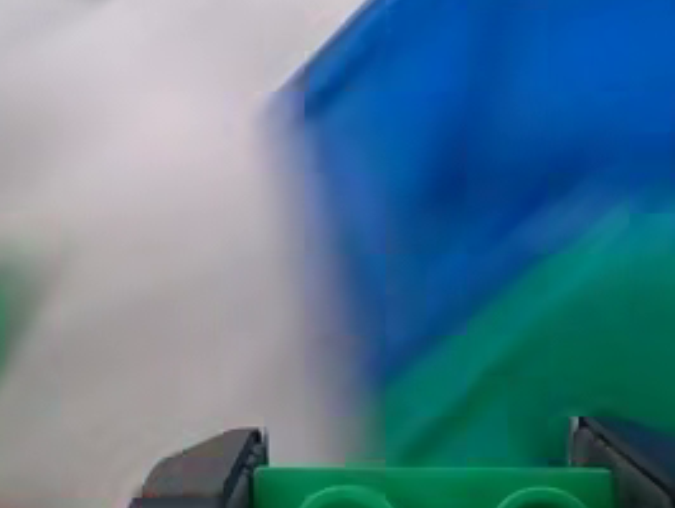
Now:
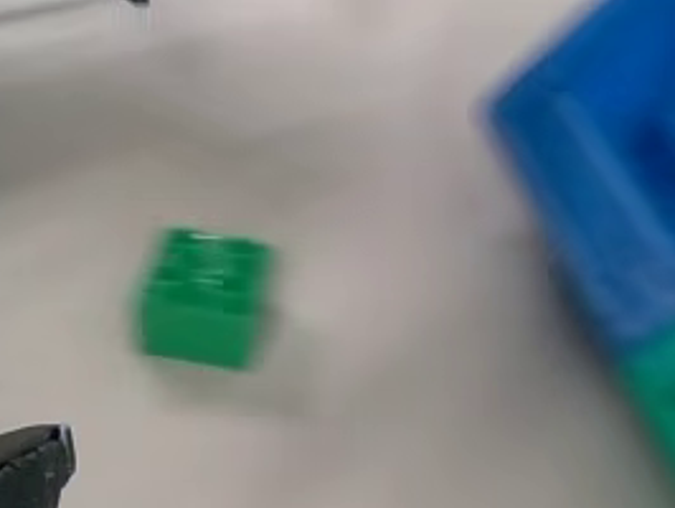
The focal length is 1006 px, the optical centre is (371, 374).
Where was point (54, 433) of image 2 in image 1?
on the gripper
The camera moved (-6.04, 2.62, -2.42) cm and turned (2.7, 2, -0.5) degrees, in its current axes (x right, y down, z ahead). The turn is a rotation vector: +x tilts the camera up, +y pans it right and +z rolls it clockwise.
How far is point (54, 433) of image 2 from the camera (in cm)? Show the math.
Same point in image 1: it moves with the camera, so can't triangulate
Estimated depth ≈ 9.7 cm
